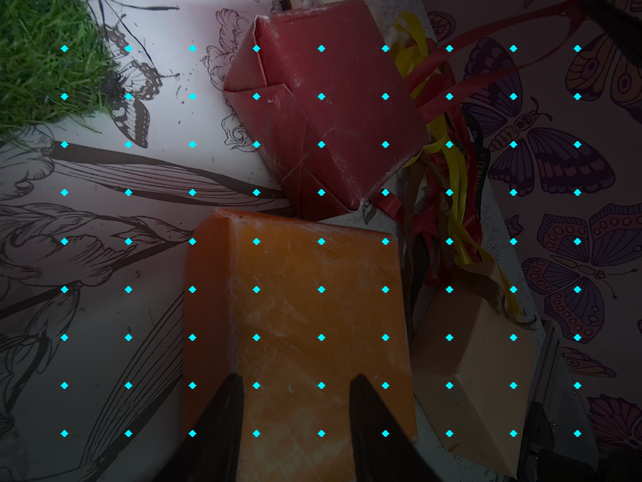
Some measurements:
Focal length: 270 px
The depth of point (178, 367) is seventeen centimetres.
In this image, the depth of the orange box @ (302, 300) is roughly fourteen centimetres.
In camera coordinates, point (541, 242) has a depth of fifty-eight centimetres.
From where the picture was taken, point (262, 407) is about twelve centimetres away.
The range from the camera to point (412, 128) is twenty-five centimetres.
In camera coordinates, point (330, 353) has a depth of fifteen centimetres.
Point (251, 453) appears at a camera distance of eleven centimetres.
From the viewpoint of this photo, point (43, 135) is fourteen centimetres away.
